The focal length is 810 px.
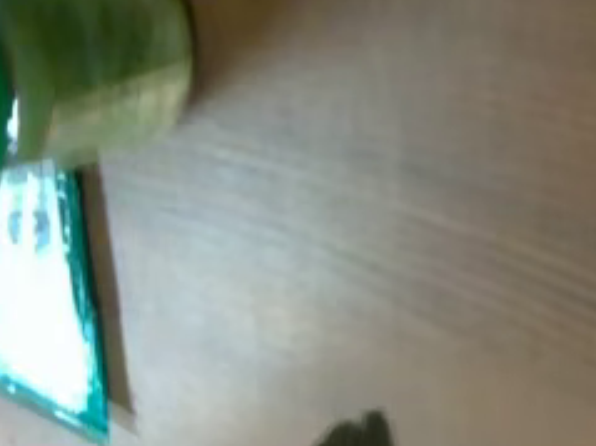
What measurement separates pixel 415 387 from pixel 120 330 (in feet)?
0.434

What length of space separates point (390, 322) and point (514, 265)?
49 mm

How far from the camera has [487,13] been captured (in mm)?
184

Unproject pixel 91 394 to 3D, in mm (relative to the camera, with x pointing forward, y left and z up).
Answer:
(344, 76, -66)

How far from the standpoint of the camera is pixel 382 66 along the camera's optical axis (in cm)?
20.9

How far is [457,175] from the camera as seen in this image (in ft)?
0.676

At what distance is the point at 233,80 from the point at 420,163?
6.6 centimetres

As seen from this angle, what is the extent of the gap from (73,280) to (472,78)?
184 millimetres

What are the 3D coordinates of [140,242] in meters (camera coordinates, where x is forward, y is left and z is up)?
(0.303, 0.052, -0.006)

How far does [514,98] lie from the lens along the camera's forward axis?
7.38 inches

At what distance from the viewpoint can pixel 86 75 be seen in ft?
0.721

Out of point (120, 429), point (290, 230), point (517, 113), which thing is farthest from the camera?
point (120, 429)

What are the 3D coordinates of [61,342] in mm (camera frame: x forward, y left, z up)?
(337, 86, -44)

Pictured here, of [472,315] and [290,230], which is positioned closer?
[472,315]

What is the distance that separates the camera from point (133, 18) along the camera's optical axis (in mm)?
229

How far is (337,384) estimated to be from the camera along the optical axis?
264 mm

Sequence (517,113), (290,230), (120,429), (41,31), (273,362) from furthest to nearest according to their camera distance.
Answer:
(120,429)
(273,362)
(290,230)
(41,31)
(517,113)

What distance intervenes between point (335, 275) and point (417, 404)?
0.151 feet

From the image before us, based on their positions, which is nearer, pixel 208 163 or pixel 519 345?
pixel 519 345

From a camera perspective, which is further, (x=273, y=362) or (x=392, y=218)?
(x=273, y=362)

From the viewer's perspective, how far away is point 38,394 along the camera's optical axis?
0.363 m

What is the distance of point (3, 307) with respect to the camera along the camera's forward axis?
34.5cm

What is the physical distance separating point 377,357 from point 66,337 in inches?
5.45
